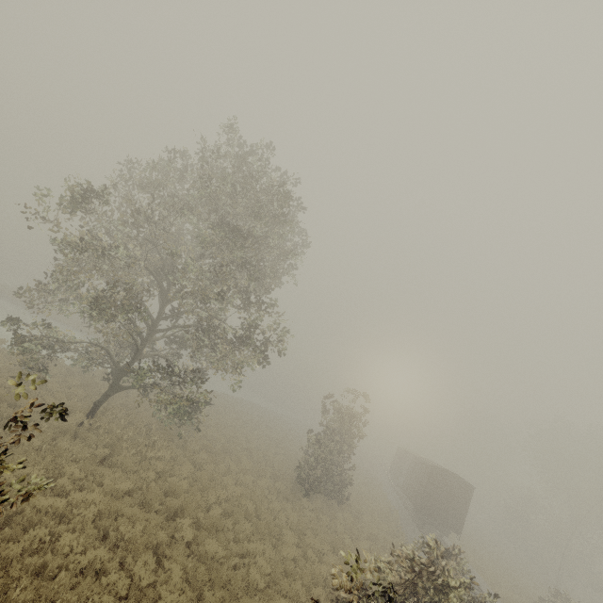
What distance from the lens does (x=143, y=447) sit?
13.6 metres

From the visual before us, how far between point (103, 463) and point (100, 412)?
4.70 m

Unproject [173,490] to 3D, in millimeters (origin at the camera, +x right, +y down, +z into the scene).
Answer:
(-4860, 7191, 11477)

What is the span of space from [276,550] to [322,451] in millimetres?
7996

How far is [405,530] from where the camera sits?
22.2 metres

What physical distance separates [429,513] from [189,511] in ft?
70.6

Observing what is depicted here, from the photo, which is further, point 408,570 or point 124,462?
point 124,462

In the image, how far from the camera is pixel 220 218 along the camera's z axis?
12617mm

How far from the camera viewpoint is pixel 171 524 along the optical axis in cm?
958

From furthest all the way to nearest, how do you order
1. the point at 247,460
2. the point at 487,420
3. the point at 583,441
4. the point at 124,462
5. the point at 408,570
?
1. the point at 487,420
2. the point at 583,441
3. the point at 247,460
4. the point at 124,462
5. the point at 408,570

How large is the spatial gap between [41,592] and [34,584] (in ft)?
0.99

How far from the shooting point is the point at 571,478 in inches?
1357

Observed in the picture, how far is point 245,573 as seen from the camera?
359 inches

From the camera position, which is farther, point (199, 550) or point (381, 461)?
point (381, 461)

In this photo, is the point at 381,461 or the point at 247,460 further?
the point at 381,461

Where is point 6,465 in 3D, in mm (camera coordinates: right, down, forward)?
(-2908, 1619, 2969)

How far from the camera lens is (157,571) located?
7.97 meters

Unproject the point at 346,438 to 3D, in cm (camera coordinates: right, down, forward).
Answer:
(324, 991, 2180)

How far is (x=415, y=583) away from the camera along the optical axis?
6949 millimetres

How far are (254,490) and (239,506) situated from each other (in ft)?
7.58

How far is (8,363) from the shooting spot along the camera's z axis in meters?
15.1

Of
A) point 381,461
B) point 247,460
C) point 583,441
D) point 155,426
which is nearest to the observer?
point 155,426
